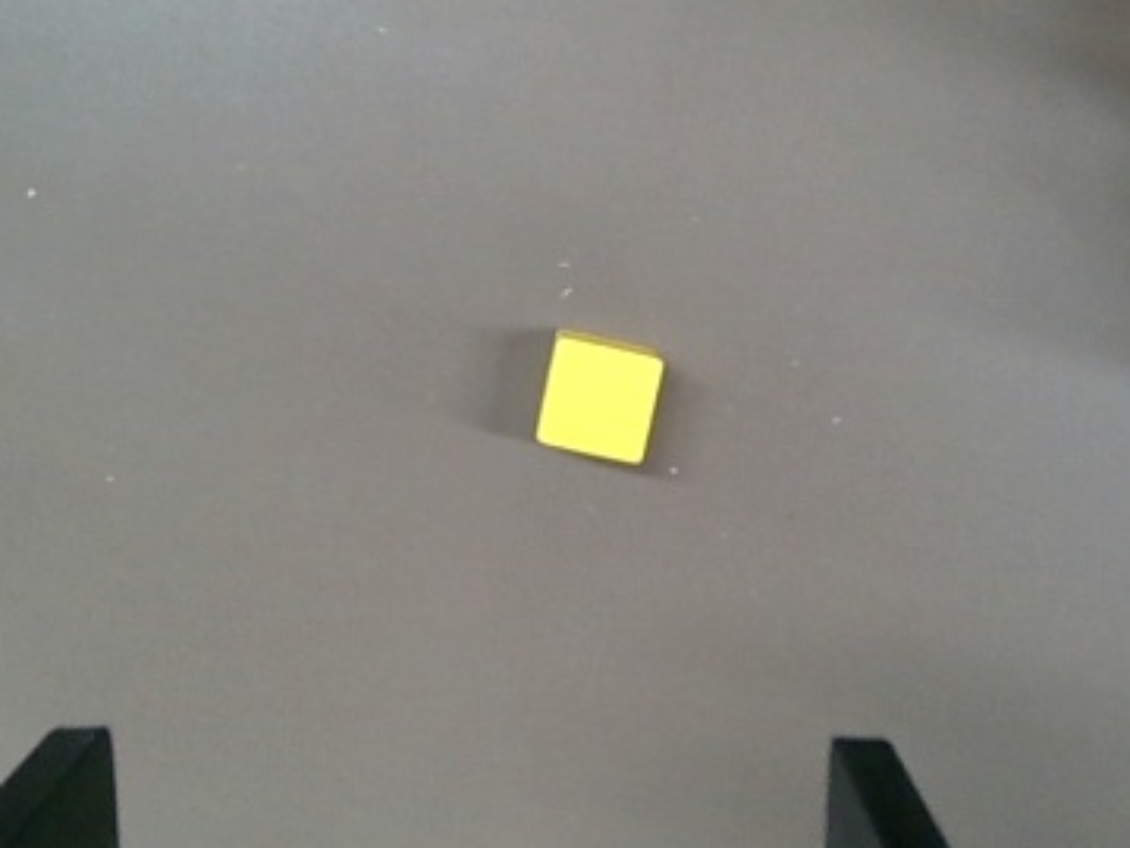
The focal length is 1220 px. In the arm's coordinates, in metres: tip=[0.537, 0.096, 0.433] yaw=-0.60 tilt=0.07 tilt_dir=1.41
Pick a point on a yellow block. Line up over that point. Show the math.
Yellow block: pixel (601, 397)
Going straight down, the gripper lands at: (560, 411)
Error right in the image ≈ 0.019 m
Error up in the image ≈ 0.007 m
Image right, in the arm's axes = (cos(yaw), sin(yaw)) = (cos(-0.60), sin(-0.60)) = (0.825, -0.565)
Image up, in the arm's axes = (-sin(yaw), cos(yaw)) = (0.565, 0.825)
Move = error right × image right + error up × image up = 0.019 × (0.825, -0.565) + 0.007 × (0.565, 0.825) = (0.020, -0.005) m
Goal = tip + move = (0.537, 0.096) + (0.020, -0.005) = (0.557, 0.091) m
Distance to move = √(0.020² + (-0.005)²) = 0.021 m
Lined up before moving (within 0.02 m)? 0.021 ≥ 0.02, so no
